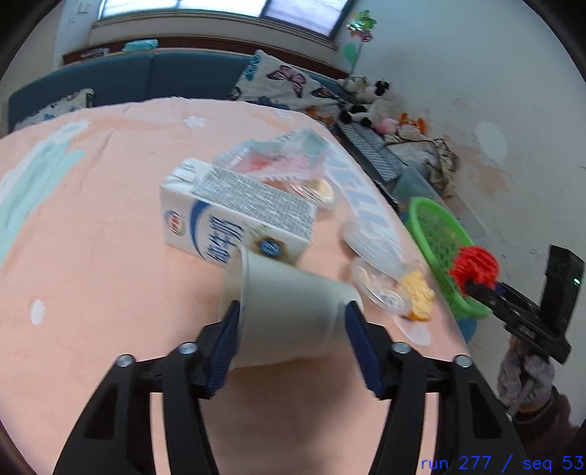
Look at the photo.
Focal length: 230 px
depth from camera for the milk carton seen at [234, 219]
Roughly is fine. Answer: Approx. 0.13 m
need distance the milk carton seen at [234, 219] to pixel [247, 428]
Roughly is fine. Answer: Approx. 0.14 m
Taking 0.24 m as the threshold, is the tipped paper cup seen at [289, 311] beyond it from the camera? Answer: No
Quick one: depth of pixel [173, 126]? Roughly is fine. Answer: Approx. 0.28 m
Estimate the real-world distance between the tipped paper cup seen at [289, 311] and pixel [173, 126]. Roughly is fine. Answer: Approx. 0.34 m
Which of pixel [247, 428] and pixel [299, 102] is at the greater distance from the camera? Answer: Pixel [299, 102]
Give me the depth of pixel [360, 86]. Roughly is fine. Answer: Approx. 1.06 m
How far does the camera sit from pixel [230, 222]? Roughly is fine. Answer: Approx. 0.14 m
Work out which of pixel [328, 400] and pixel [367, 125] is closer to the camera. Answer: Pixel [328, 400]
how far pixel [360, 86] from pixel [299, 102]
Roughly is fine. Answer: Approx. 0.45 m
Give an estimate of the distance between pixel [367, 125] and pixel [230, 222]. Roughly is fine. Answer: Approx. 1.24 m
